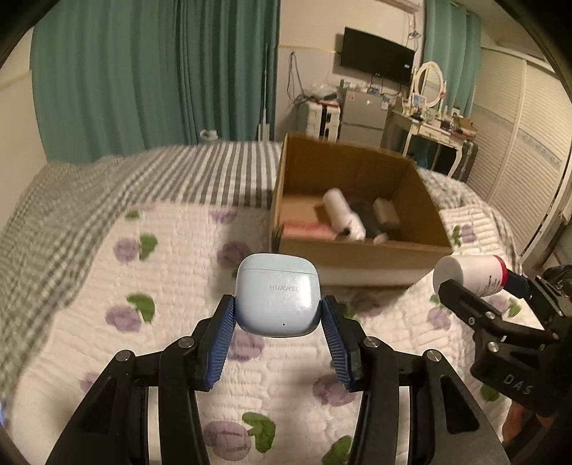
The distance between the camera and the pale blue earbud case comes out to 10.7 cm.
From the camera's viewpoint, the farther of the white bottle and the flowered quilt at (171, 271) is the white bottle.
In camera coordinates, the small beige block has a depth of 34.4 cm.
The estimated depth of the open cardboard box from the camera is 19.7 cm.
